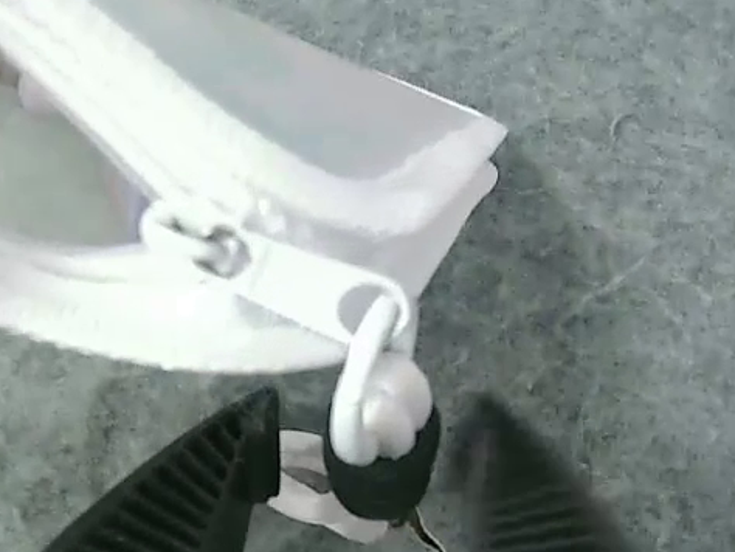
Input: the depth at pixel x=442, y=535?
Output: 8.2 inches
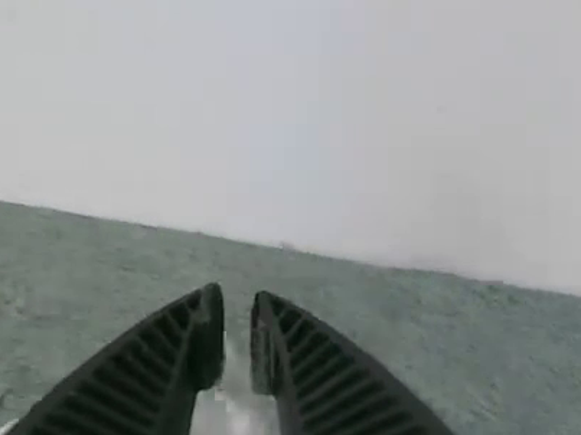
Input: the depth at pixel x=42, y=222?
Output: 20.2 inches
